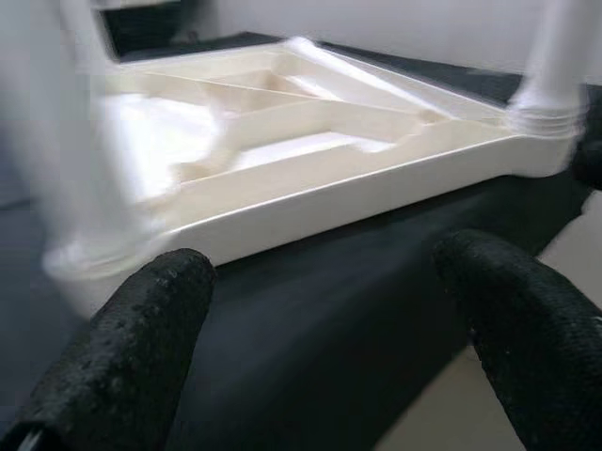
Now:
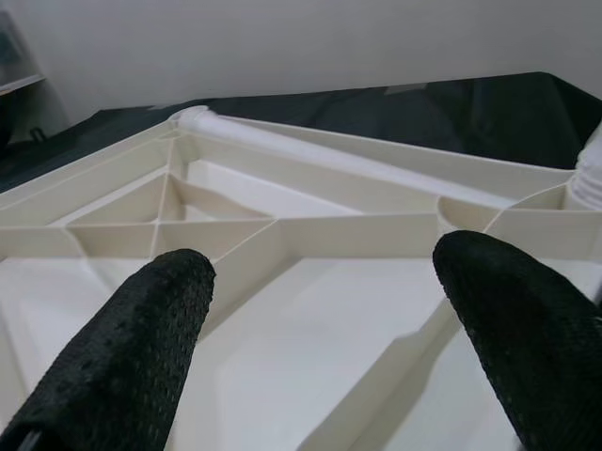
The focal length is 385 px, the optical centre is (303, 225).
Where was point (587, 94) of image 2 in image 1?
out of view
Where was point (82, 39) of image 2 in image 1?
out of view
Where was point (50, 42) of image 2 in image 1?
out of view
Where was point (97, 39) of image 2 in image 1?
out of view
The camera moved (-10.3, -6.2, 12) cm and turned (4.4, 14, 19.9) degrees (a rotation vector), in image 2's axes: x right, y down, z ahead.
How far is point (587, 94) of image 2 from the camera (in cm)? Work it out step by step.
In image 1: out of view, so can't triangulate
Depth by eye ~ 51.7 cm
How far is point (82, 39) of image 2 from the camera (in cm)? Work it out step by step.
In image 1: out of view, so can't triangulate
Depth by eye ~ 83.6 cm
